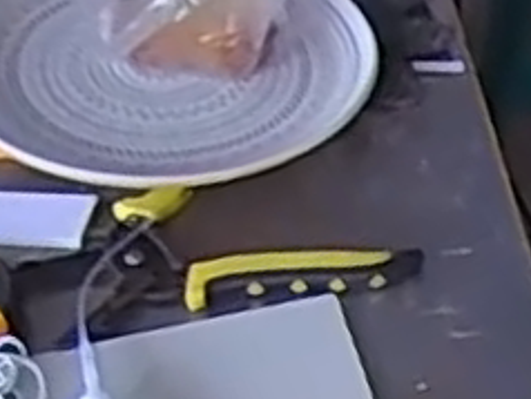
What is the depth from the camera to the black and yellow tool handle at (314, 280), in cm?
61.0
